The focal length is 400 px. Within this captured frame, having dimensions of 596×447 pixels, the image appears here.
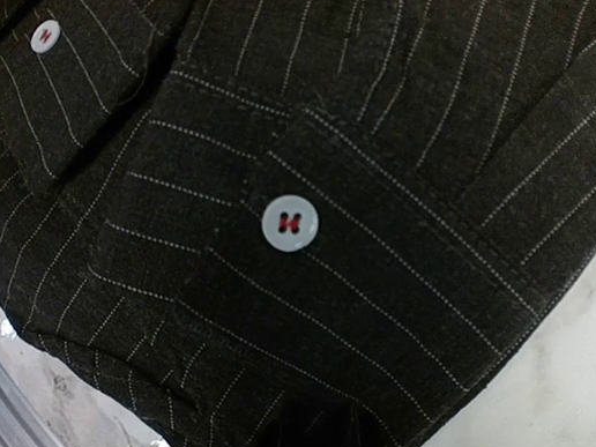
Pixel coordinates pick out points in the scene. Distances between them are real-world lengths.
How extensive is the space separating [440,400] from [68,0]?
0.15 meters

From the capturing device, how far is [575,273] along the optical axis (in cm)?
7.1

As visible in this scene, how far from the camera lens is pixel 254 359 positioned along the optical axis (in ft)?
0.28

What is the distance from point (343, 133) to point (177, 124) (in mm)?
35

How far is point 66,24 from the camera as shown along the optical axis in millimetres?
95

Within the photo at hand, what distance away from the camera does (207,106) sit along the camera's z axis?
81 mm

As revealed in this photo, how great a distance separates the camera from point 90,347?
0.324 feet

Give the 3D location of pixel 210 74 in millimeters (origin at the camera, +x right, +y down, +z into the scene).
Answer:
(-19, -33, 82)

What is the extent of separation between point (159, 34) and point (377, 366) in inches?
3.56

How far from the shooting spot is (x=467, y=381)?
0.250ft

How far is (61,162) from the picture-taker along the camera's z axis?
91 mm

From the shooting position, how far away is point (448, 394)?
78 mm

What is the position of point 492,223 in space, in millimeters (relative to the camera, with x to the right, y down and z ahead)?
(39, 0, 74)

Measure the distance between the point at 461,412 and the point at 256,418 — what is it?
5.2 cm

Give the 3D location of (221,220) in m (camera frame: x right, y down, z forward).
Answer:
(-0.016, -0.001, 0.082)

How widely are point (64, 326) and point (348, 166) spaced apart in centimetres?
9.1

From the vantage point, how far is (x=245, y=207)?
81 millimetres

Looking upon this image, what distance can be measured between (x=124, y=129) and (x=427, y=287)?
0.08 metres
